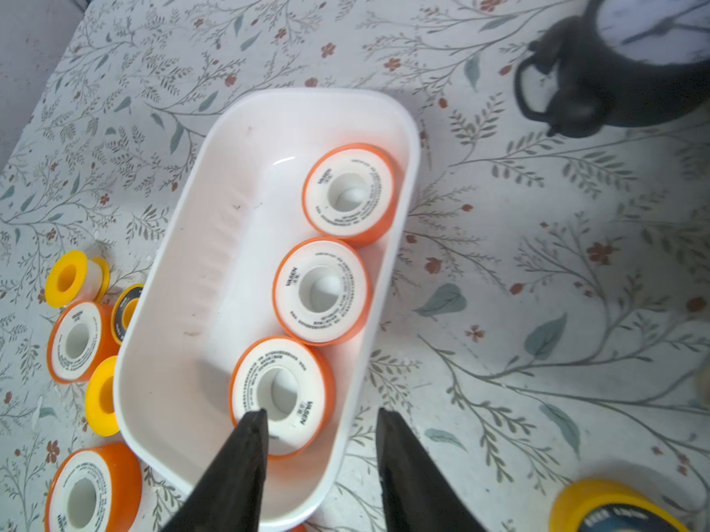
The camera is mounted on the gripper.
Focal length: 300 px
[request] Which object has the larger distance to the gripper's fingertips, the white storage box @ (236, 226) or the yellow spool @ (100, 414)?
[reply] The yellow spool
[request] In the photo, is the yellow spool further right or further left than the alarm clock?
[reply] Left
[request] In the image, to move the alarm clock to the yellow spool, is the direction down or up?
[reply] Down
